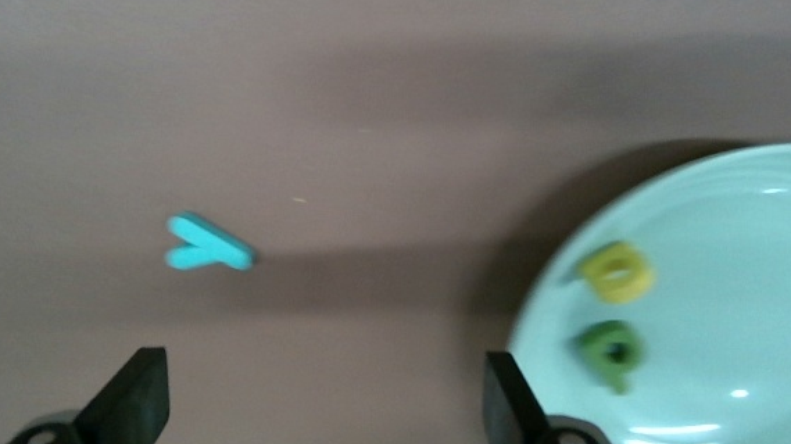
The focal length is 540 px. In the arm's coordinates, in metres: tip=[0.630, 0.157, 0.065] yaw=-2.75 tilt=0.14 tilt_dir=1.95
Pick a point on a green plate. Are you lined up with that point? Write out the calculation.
Green plate: pixel (737, 249)
Spot straight below the gripper: (338, 264)
Gap right in the image ≈ 0.168 m
Gap up in the image ≈ 0.006 m
Image right, in the arm's axes = (cos(yaw), sin(yaw)) = (cos(-2.75), sin(-2.75)) = (-0.924, -0.382)
Image up, in the arm's axes = (-sin(yaw), cos(yaw)) = (0.382, -0.924)
Move = gap right × image right + gap up × image up = 0.168 × (-0.924, -0.382) + 0.006 × (0.382, -0.924) = (-0.153, -0.070) m
Target = tip + move = (0.630, 0.157) + (-0.153, -0.070) = (0.477, 0.087) m
Length of the move = √((-0.153)² + (-0.070)²) = 0.168 m
Lined up (within 0.02 m)? 0.168 ≥ 0.02, so no
